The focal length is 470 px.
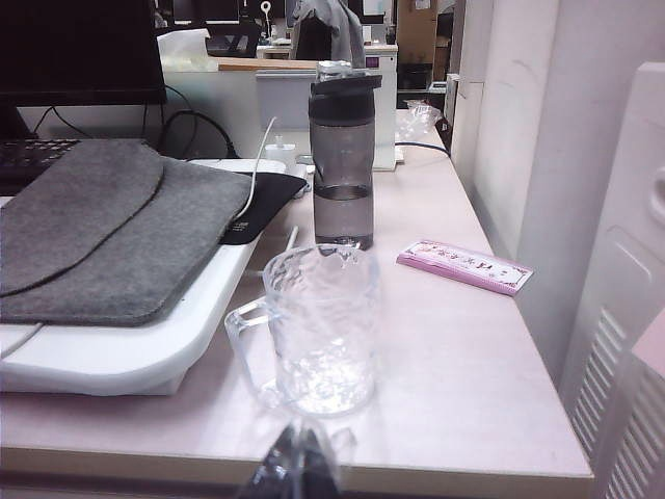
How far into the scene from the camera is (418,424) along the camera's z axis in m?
0.318

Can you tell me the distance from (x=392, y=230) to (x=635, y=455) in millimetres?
340

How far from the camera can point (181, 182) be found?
0.531 meters

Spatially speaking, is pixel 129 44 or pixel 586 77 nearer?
pixel 586 77

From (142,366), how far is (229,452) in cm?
7.7

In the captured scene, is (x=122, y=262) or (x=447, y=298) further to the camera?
(x=447, y=298)

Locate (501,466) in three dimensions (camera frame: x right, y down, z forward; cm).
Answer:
(9.7, 13.1, 28.8)

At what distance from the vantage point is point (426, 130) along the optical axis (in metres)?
1.070

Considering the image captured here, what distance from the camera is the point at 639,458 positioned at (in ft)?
1.353

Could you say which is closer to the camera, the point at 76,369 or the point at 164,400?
the point at 76,369

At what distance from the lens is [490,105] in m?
0.725

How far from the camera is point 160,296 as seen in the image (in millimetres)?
332

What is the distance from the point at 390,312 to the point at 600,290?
227mm

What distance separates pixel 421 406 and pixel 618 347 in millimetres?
238

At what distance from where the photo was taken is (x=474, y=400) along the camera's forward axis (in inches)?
13.21

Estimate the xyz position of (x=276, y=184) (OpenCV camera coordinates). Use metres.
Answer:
(-0.079, -0.081, 0.576)

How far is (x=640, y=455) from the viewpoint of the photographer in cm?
41.1

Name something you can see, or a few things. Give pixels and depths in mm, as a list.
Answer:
- pink packet [466,267]: 492 mm
- grey felt sleeve [103,229]: 433 mm
- white tray [125,359]: 296 mm
- mug [316,331]: 297 mm
- grey bottle [344,156]: 495 mm
- desk [457,395]: 341 mm
